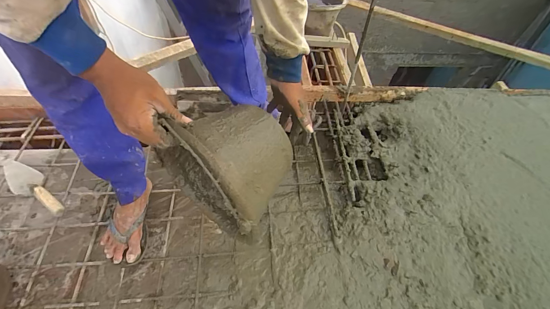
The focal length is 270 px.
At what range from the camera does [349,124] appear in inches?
38.94

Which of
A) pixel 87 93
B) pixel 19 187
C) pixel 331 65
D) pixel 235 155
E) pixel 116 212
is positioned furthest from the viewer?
pixel 331 65

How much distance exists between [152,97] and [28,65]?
24.4cm

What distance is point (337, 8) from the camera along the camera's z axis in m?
1.186

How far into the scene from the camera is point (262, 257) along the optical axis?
723 mm

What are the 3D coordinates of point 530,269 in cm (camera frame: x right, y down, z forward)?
(64.3, 29.1, 68.5)

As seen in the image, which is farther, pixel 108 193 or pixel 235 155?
pixel 108 193

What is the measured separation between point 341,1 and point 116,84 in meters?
1.217

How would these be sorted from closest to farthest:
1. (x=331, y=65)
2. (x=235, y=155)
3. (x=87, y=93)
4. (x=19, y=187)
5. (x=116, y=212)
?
1. (x=235, y=155)
2. (x=87, y=93)
3. (x=116, y=212)
4. (x=19, y=187)
5. (x=331, y=65)

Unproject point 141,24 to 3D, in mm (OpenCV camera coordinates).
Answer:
(-1091, -1063, 2208)

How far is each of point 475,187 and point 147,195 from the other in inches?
38.29

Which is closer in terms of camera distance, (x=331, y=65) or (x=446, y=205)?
(x=446, y=205)

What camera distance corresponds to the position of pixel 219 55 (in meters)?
0.678

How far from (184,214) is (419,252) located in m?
0.663

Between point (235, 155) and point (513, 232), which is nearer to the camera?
point (235, 155)

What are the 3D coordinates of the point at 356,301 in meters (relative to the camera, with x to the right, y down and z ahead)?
(0.195, 0.351, 0.651)

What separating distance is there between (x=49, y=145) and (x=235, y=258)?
0.780 metres

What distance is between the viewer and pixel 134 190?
0.709 metres

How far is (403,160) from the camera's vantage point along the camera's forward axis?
87.5 centimetres

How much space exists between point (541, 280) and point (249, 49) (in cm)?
92.3

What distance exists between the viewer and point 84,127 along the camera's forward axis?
54.7cm

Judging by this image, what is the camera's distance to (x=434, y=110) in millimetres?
980

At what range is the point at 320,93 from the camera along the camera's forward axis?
100.5 cm
